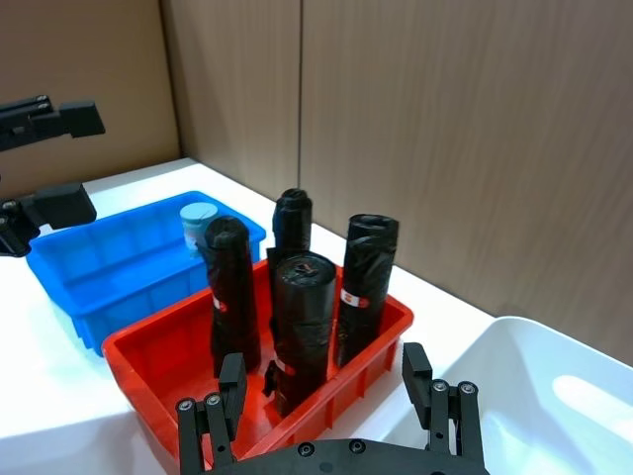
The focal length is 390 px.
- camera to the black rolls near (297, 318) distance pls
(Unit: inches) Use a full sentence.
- In camera coordinates, the black rolls near (297, 318) has a depth of 11.2 in.
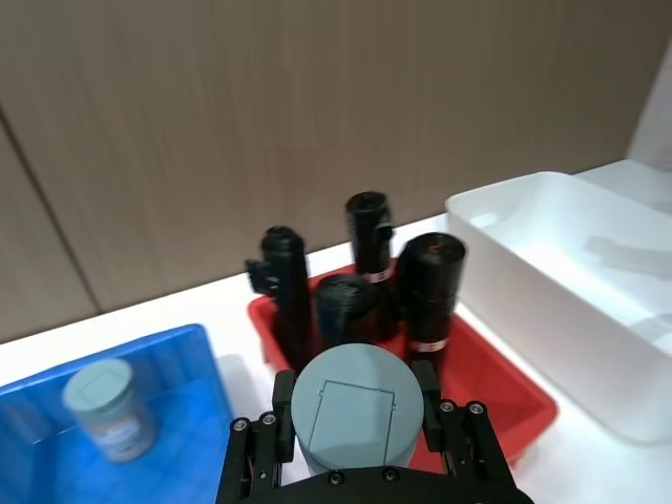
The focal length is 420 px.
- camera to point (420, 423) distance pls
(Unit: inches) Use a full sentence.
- In camera coordinates, point (420, 423) has a depth of 6.1 in.
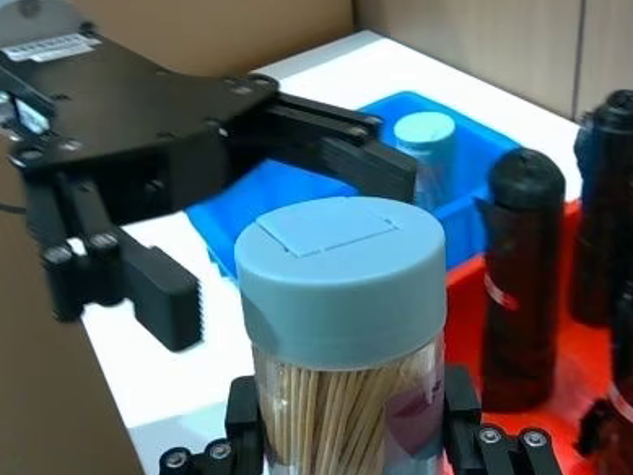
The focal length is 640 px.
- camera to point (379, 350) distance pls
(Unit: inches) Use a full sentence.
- In camera coordinates, point (379, 350) has a depth of 5.2 in.
